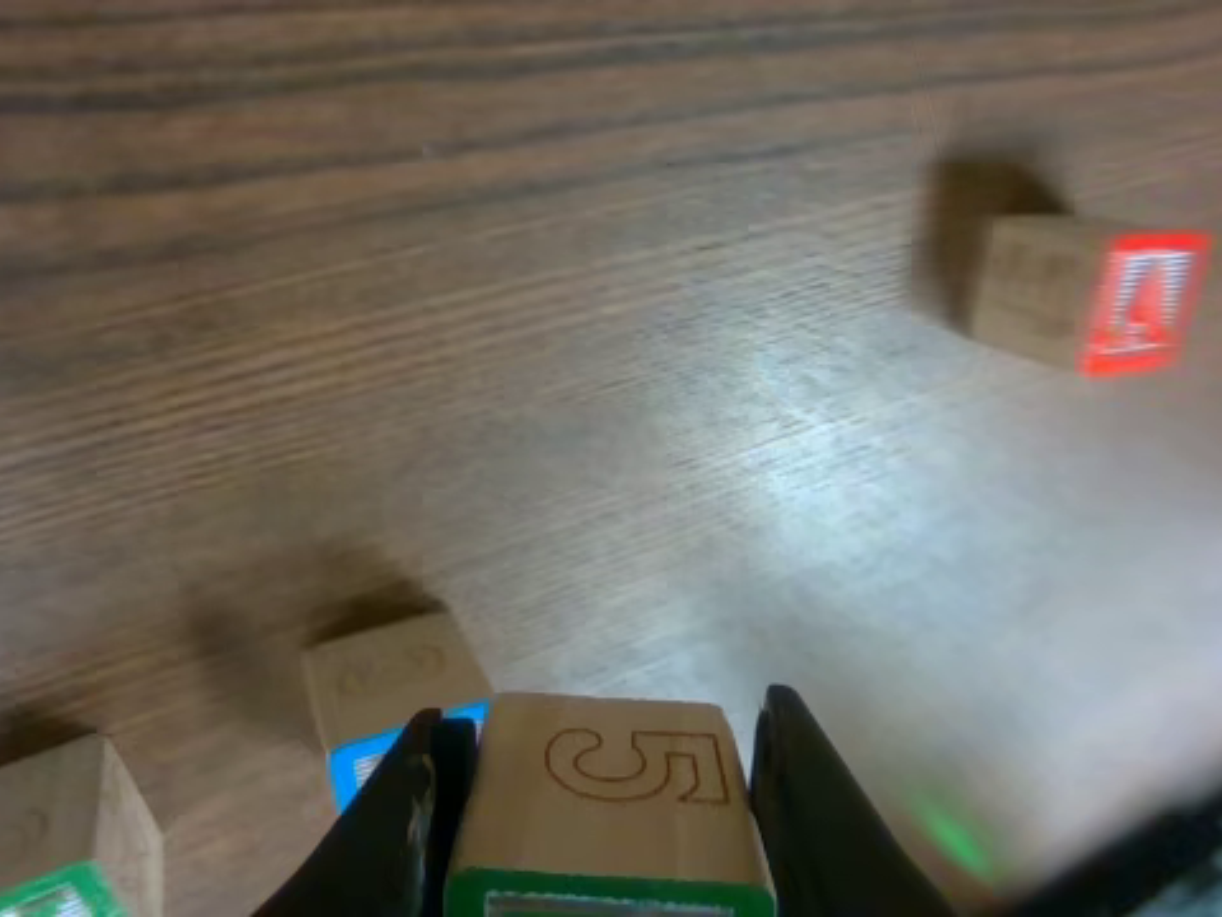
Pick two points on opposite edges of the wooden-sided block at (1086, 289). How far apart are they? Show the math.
True size: about 3.1 cm
Endpoints: (1076, 368), (1096, 219)
Size in the image = sqrt((1096 - 1076)^2 + (368 - 219)^2) = 150 px
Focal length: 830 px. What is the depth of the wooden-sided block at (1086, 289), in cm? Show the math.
Depth = focal length * true size / size in the image = 830 * 3.1 / 150 = 17.2 cm
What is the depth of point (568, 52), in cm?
13.9
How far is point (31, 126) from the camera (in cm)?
11.2
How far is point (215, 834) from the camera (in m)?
0.166
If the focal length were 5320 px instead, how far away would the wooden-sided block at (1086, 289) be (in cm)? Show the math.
Depth = focal length * true size / size in the image = 5320 * 3.1 / 150 = 109.9 cm
